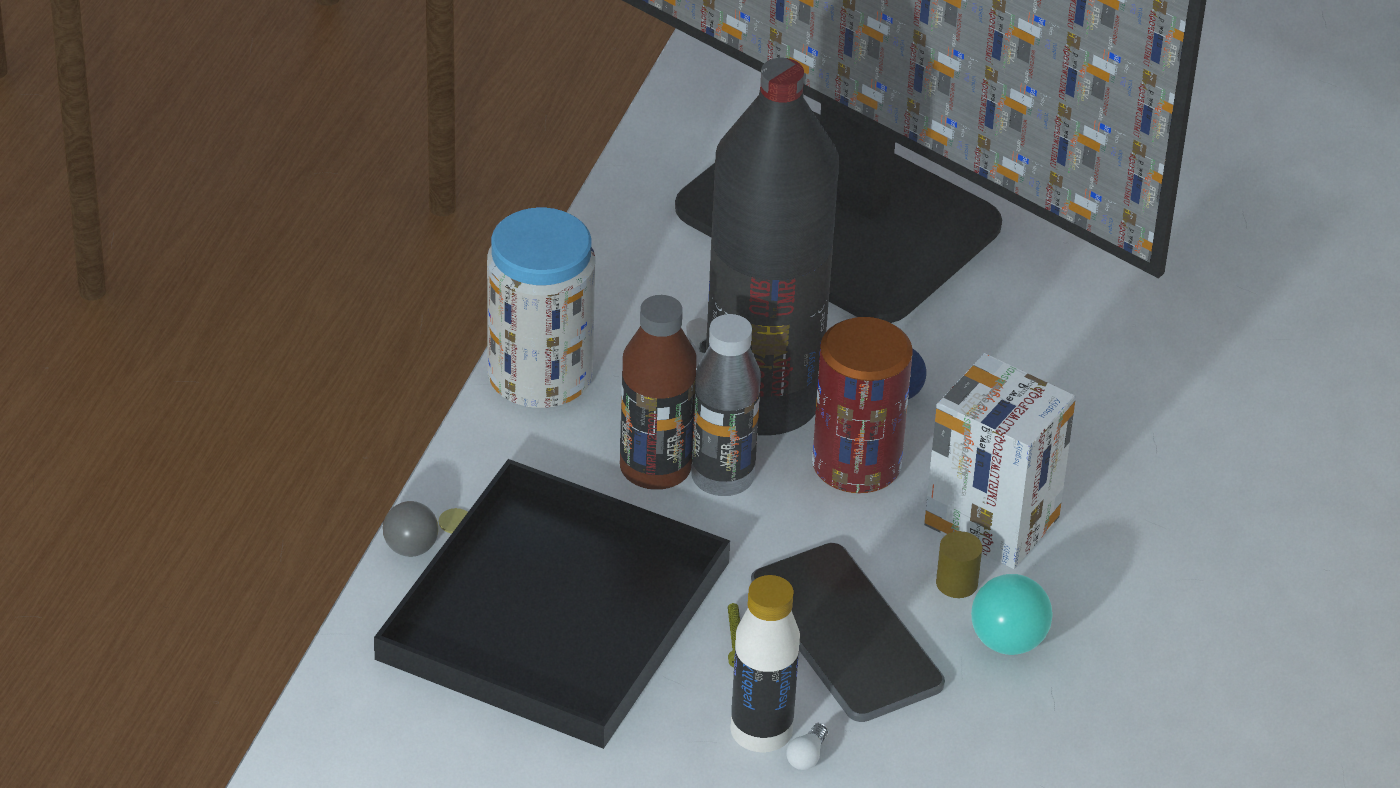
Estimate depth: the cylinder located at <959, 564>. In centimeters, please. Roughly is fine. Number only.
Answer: 282
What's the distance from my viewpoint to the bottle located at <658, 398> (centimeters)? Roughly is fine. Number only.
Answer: 285
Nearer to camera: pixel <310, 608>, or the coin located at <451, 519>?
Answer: coin located at <451, 519>
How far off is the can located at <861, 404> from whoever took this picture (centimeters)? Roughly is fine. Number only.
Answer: 285
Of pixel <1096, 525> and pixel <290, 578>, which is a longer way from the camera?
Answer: pixel <290, 578>
